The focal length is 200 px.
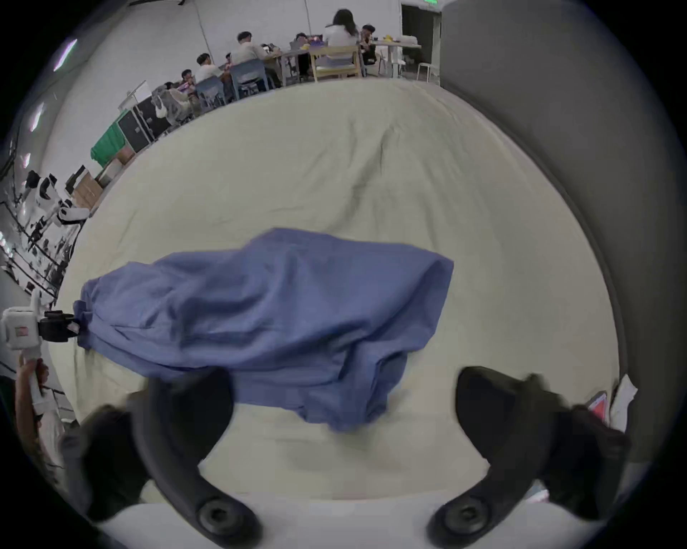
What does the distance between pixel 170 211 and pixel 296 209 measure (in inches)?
11.58

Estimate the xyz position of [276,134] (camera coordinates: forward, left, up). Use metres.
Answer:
(0.379, 0.153, 0.321)

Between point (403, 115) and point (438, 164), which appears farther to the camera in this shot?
point (403, 115)

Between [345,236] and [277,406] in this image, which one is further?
[345,236]

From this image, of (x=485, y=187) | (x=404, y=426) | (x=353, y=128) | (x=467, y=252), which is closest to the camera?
(x=404, y=426)

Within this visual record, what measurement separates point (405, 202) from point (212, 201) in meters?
0.307

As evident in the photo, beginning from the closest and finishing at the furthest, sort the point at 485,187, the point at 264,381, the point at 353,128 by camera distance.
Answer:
the point at 264,381 → the point at 485,187 → the point at 353,128

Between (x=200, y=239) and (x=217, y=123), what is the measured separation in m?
0.675

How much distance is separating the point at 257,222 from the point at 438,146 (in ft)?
1.139

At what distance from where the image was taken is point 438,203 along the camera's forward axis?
9.41 inches

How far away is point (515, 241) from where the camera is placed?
0.673 ft

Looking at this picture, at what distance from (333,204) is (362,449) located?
0.266 metres

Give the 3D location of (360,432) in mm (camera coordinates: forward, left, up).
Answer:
(136, -15, -130)

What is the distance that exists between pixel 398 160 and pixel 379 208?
122mm

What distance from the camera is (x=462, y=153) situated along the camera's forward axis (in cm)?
29.8

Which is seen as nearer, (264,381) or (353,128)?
(264,381)

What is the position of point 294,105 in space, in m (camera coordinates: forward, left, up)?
(0.489, 0.155, 0.537)

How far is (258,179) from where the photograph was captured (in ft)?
0.971

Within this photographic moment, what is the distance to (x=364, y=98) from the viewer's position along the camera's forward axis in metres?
0.477

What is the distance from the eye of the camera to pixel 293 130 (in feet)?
1.240

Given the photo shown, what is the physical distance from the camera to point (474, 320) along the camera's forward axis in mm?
170

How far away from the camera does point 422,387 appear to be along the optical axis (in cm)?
14.9

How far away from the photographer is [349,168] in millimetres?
284
